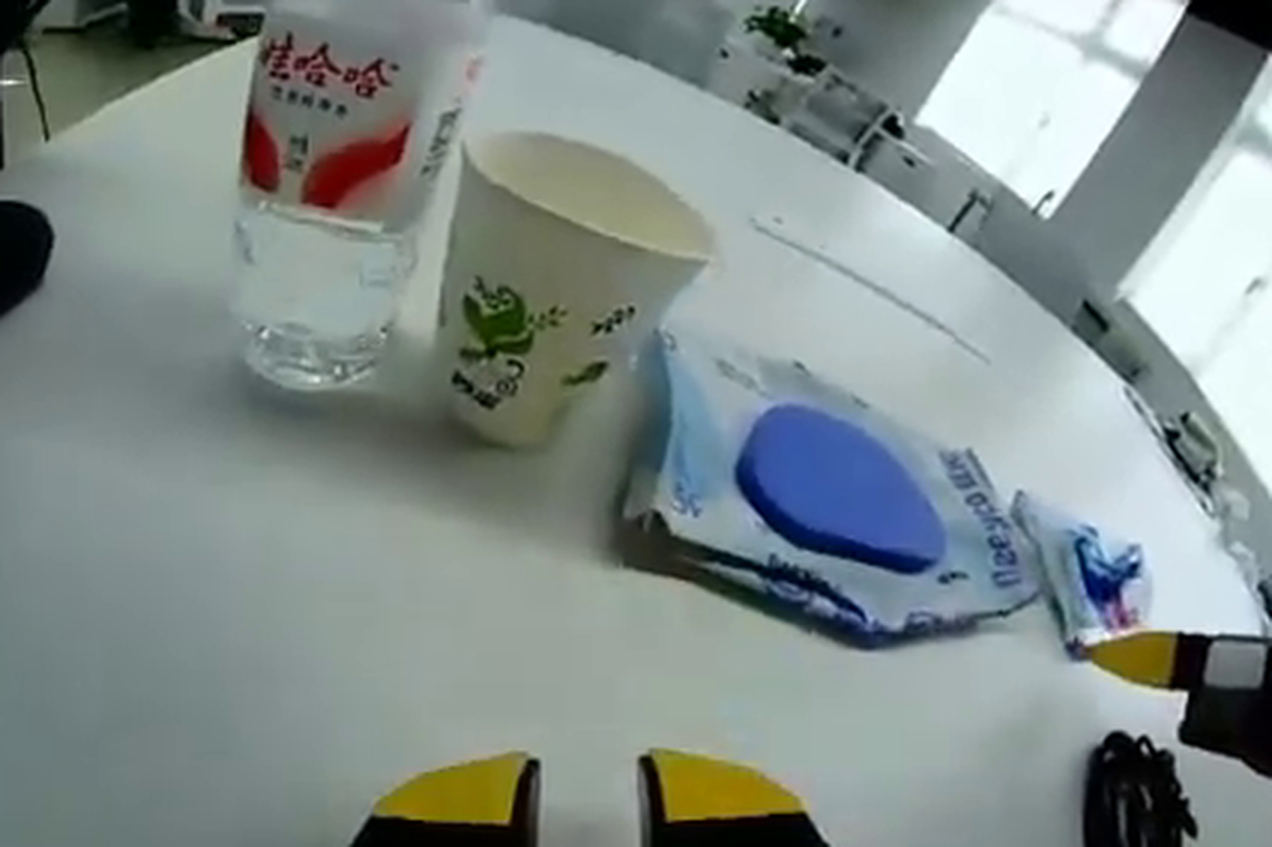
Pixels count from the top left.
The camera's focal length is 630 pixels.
How wide should I open the fingers to get around the paper cup? Report lengths in cm. Format: JSON
Answer:
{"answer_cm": 5.9}
I need the actual distance from the small blue packet located at (695, 528) to the paper cup located at (576, 246), not the on-screen one. Report lengths in cm. Format: JSON
Answer:
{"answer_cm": 9.1}
Depth comparison between the small blue packet located at (695, 528) and the paper cup: which is farther? Format: JSON
Answer:
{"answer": "small blue packet"}
